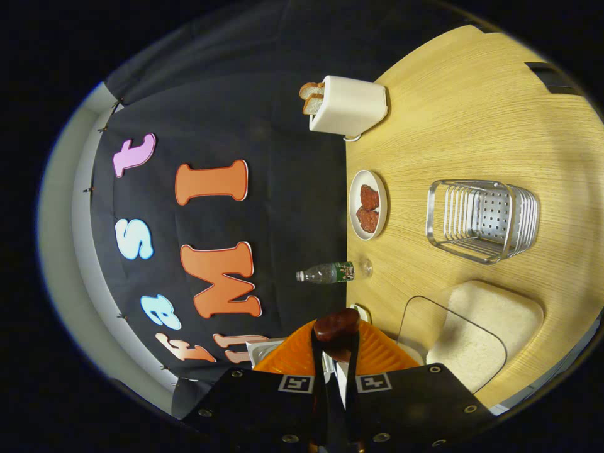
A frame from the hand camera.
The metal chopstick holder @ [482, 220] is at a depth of 184 mm.
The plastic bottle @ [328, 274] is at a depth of 526 mm.
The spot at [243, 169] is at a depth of 677 mm.
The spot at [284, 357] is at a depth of 87 mm.
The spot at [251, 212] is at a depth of 709 mm.
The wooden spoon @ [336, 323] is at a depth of 109 mm.
